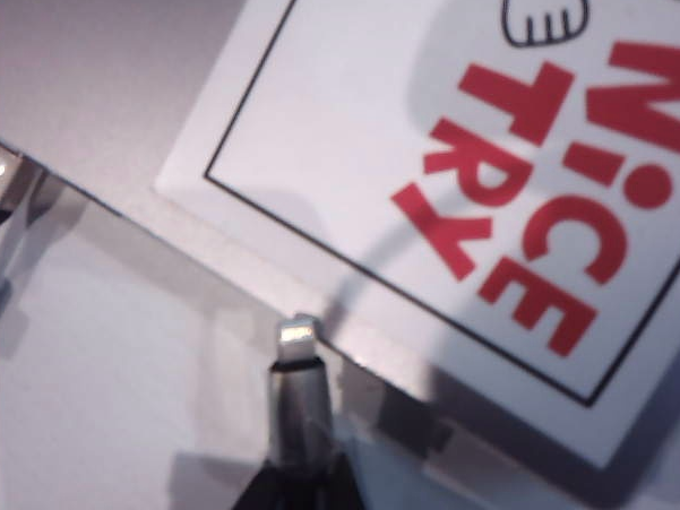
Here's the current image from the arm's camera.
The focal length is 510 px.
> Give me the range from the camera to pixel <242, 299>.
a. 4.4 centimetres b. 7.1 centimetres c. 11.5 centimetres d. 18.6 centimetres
c.
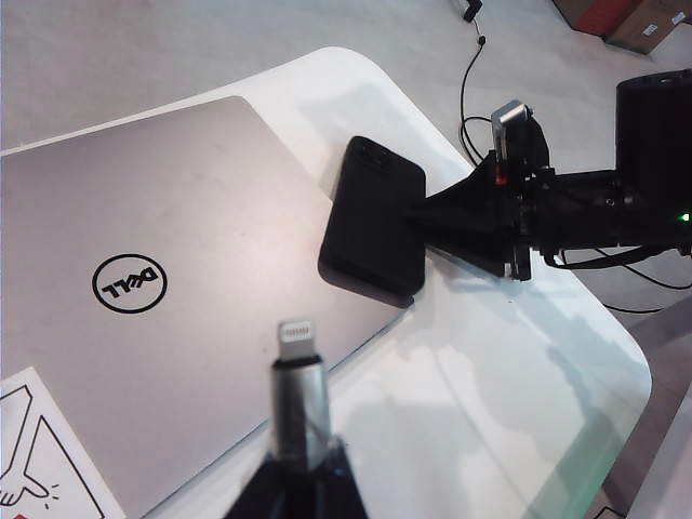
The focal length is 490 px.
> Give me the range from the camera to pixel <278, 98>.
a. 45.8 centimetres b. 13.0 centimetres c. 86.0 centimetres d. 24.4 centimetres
a.
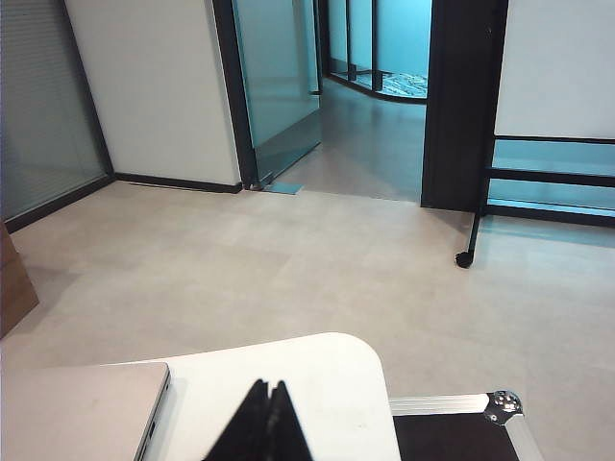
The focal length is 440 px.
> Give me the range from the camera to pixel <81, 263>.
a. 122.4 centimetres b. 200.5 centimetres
b.
